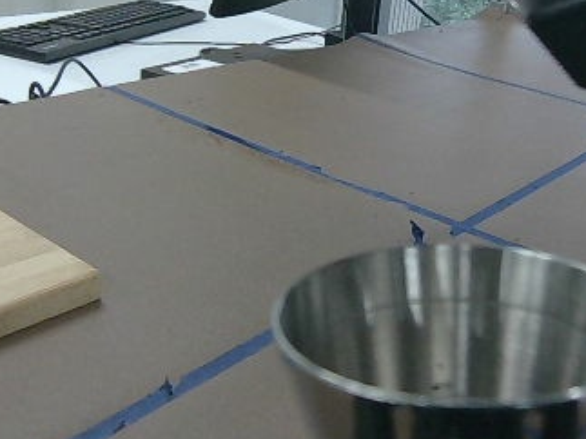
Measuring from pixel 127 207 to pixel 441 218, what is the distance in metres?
0.217

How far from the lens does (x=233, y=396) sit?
1.321 ft

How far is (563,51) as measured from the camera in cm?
13.1

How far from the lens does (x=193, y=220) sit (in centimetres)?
56.8

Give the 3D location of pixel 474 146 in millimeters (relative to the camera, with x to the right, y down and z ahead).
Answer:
(164, -66, 753)

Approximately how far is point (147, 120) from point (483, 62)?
0.497 m

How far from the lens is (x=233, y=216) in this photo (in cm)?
57.8

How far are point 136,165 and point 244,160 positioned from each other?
0.082m

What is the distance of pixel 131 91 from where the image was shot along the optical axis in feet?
2.667

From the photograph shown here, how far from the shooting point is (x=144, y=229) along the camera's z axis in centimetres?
55.1

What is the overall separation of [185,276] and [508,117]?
1.531 ft

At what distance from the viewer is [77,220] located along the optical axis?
555 millimetres

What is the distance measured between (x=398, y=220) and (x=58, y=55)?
836 mm

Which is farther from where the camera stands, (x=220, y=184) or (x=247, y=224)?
(x=220, y=184)

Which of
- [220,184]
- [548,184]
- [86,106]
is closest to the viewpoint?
[220,184]

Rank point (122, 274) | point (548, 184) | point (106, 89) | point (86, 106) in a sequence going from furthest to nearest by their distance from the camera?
point (106, 89)
point (86, 106)
point (548, 184)
point (122, 274)

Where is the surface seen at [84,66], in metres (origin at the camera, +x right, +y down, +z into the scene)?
(-0.288, -0.213, 1.190)

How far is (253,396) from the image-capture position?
0.403 m

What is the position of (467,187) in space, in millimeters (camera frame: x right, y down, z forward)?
(138, -25, 659)

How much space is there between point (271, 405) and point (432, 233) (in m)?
0.221

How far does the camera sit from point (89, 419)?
15.02 inches

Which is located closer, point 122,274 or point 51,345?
point 51,345

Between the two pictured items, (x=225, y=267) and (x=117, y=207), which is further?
(x=117, y=207)
